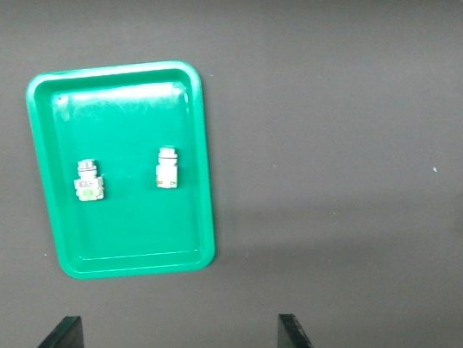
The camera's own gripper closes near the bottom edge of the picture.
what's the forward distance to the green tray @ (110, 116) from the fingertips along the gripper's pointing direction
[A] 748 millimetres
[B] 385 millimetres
[B]
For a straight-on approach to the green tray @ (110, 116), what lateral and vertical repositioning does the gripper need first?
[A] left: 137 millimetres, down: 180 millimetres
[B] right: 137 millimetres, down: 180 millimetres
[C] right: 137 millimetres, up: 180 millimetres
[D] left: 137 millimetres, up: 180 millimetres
[D]
